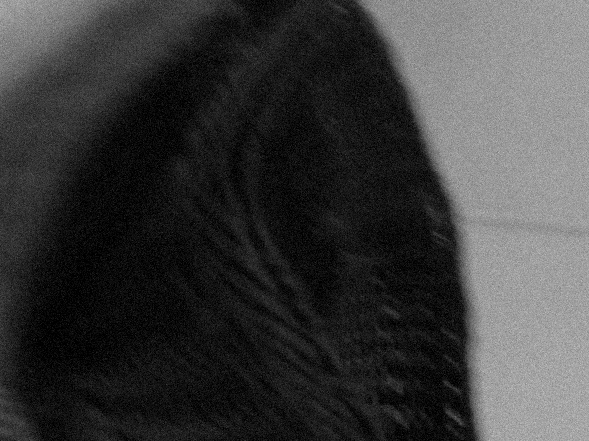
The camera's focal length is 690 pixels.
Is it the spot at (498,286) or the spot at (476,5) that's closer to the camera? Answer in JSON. {"answer": "spot at (476,5)"}
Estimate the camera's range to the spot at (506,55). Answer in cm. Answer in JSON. {"answer_cm": 69.8}
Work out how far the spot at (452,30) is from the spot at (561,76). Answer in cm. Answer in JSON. {"answer_cm": 11.7}
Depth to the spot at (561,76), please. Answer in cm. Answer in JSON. {"answer_cm": 69.1}
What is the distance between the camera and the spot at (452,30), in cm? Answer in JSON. {"answer_cm": 70.3}
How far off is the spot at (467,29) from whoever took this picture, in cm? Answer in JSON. {"answer_cm": 69.9}
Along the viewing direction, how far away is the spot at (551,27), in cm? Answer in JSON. {"answer_cm": 67.6}
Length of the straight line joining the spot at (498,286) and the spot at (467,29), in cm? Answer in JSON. {"answer_cm": 29.2}
